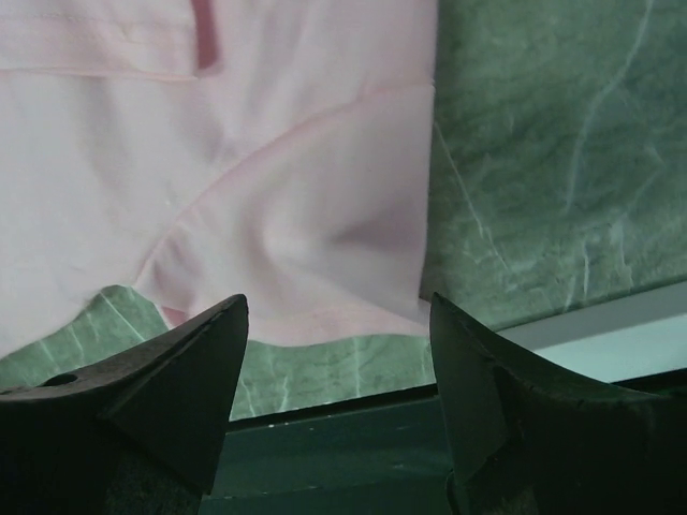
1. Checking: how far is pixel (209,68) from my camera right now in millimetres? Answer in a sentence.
From the lens, pixel (209,68) is about 167 millimetres away.
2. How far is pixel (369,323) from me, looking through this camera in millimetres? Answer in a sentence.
Pixel (369,323) appears at a camera distance of 215 millimetres.
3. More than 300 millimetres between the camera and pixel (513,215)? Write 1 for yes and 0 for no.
0
